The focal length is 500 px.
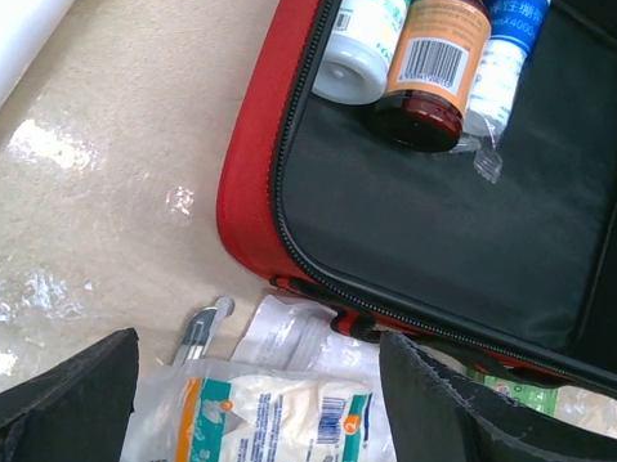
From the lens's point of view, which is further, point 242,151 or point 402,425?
point 242,151

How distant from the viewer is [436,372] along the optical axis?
106 millimetres

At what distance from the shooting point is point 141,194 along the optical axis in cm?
23.1

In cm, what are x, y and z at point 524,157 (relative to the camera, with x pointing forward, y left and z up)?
(30.6, -12.8, 4.3)

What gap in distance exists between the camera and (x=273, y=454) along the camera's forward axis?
22.5 cm

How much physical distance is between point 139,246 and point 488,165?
18.2cm

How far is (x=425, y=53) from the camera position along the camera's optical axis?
0.772 feet

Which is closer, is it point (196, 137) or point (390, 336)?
point (390, 336)

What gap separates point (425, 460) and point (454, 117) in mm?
171

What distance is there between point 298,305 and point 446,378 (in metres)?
0.152

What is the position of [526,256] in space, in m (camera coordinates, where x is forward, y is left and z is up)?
(0.304, -0.129, -0.016)

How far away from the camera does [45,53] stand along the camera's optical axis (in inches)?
8.58

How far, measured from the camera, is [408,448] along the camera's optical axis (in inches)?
4.54

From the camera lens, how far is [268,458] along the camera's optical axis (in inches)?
8.84

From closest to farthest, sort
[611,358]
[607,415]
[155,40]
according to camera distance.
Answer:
[155,40], [611,358], [607,415]

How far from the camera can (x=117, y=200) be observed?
0.227 metres

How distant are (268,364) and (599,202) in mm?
236

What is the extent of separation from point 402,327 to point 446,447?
0.126 m

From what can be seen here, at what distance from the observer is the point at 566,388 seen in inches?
12.75

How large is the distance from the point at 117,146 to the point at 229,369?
114 mm

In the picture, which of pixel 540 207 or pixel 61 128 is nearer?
pixel 61 128

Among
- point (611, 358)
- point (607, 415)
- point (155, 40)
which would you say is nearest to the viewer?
point (155, 40)

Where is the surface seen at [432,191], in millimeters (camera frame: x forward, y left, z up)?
(281, -68, 22)
